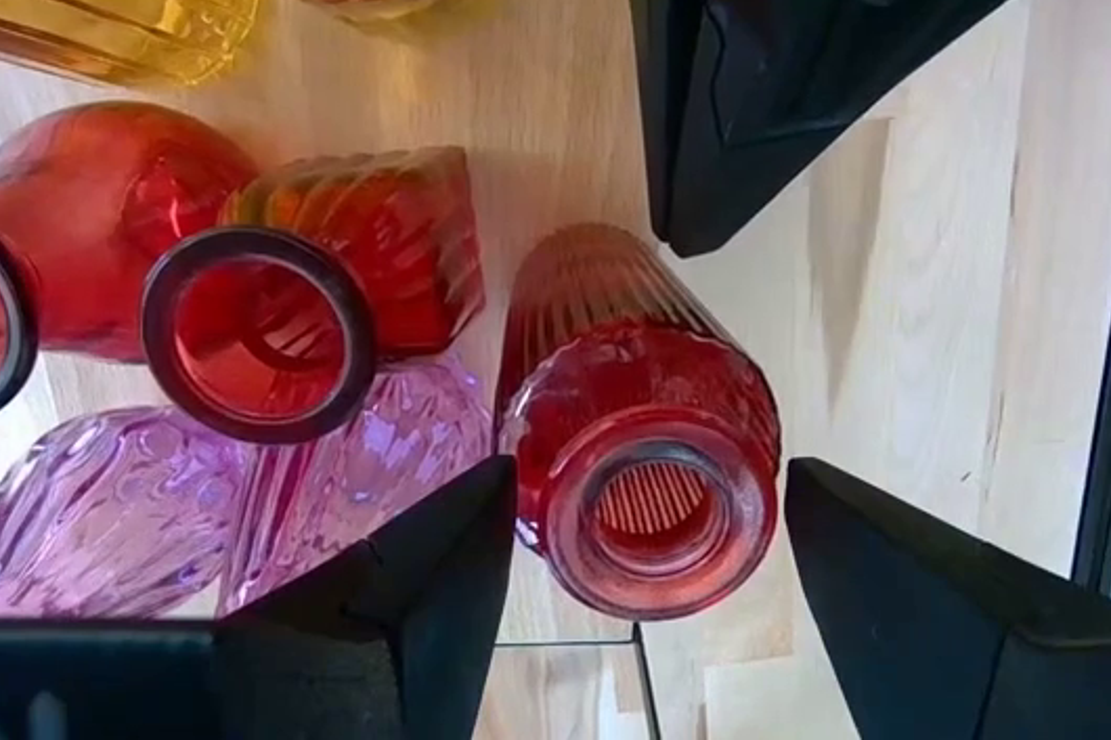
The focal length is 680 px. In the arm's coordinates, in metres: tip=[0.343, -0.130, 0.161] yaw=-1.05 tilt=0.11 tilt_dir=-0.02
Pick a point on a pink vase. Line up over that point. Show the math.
Pink vase: at (103, 537)
Where the gripper would land: (662, 486)
Error right in the picture ≈ -0.139 m
Error up in the picture ≈ -0.041 m
Picture right, in the arm's axes = (cos(yaw), sin(yaw)) = (cos(-1.05), sin(-1.05)) = (0.498, -0.867)
Picture up, in the arm's axes = (-sin(yaw), cos(yaw)) = (0.867, 0.498)
Move = error right × picture right + error up × picture up = -0.139 × (0.498, -0.867) + (-0.041) × (0.867, 0.498) = (-0.105, 0.100) m
Goal = tip + move = (0.343, -0.130) + (-0.105, 0.100) = (0.238, -0.030) m
Length of the move = √((-0.105)² + 0.100²) = 0.145 m
Lined up before moving (within 0.02 m)? 0.145 ≥ 0.02, so no
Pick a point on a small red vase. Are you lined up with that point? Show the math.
Small red vase: at (332, 286)
Where the gripper would land: (662, 486)
Error right in the picture ≈ -0.055 m
Error up in the picture ≈ 0.031 m
Picture right, in the arm's axes = (cos(yaw), sin(yaw)) = (cos(-1.05), sin(-1.05)) = (0.498, -0.867)
Picture up, in the arm's axes = (-sin(yaw), cos(yaw)) = (0.867, 0.498)
Move = error right × picture right + error up × picture up = -0.055 × (0.498, -0.867) + 0.031 × (0.867, 0.498) = (-0.001, 0.063) m
Goal = tip + move = (0.343, -0.130) + (-0.001, 0.063) = (0.342, -0.067) m
Length of the move = √((-0.001)² + 0.063²) = 0.063 m
Lined up (within 0.02 m)? 0.063 ≥ 0.02, so no
